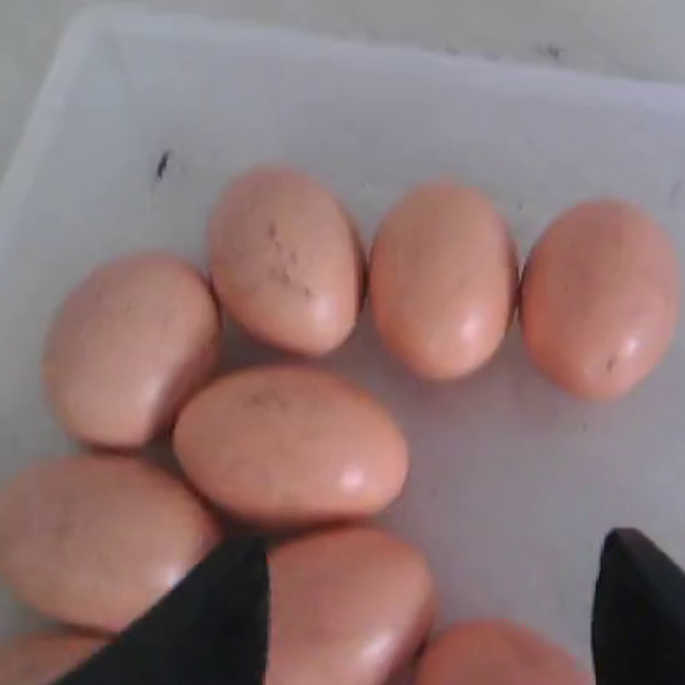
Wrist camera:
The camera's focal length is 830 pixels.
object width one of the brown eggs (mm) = 40
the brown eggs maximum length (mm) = 56
